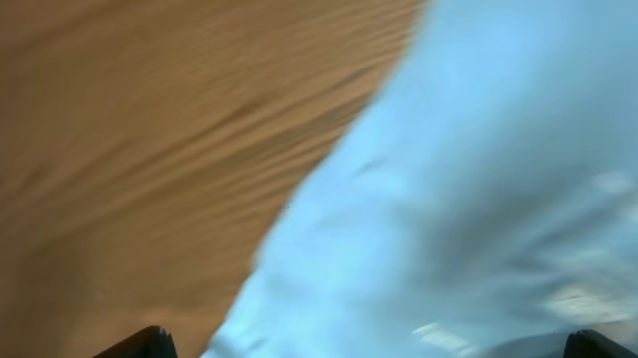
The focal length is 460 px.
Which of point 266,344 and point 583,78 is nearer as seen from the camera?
point 583,78

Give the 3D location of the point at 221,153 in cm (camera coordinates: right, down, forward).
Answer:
(-6.1, -1.6, 30.0)

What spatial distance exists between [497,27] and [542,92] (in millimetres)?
41

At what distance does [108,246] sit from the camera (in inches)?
13.59

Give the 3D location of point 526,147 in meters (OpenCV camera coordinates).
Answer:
(0.107, -0.016, 0.227)

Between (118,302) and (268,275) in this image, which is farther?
(118,302)

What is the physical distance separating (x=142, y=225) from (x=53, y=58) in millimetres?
138

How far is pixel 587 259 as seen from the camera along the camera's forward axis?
219 millimetres

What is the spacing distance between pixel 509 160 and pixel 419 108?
0.183ft

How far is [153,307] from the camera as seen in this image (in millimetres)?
334

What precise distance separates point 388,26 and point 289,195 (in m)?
0.114

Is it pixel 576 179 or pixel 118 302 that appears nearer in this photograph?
pixel 576 179

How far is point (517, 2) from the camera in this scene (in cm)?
22.2

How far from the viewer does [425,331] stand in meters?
0.257

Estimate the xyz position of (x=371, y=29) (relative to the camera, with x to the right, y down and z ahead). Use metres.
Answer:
(0.030, -0.083, 0.254)

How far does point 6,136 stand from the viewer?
0.375 metres

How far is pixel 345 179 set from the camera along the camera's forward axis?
0.268m

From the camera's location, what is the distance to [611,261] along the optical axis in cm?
21.5

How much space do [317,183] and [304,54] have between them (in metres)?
0.076

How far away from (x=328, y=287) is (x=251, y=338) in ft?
0.224

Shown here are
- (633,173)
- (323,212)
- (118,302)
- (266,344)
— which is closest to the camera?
(633,173)

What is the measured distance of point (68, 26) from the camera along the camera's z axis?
341mm

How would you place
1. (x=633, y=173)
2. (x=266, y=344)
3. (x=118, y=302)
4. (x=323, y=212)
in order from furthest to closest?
(x=118, y=302)
(x=266, y=344)
(x=323, y=212)
(x=633, y=173)
